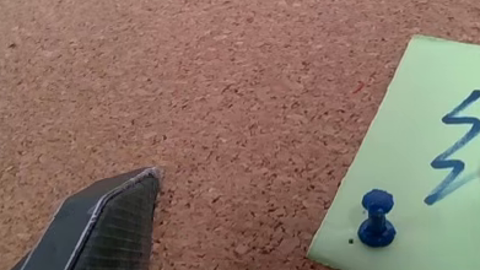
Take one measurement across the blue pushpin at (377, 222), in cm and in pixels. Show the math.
Real size ≈ 1.3 cm
Edges: (374, 247), (383, 190)
Apparent size = sqrt((383 - 374)^2 + (247 - 190)^2) = 58 px
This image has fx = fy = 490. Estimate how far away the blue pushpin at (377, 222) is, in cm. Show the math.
Depth = focal length * real size / apparent size = 490 * 1.3 / 58 = 11.0 cm
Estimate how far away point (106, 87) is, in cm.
15.9
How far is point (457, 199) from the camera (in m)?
0.110
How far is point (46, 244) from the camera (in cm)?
6.9
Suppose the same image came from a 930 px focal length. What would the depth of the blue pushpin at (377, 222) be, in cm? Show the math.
Depth = focal length * real size / apparent size = 930 * 1.3 / 58 = 20.8 cm
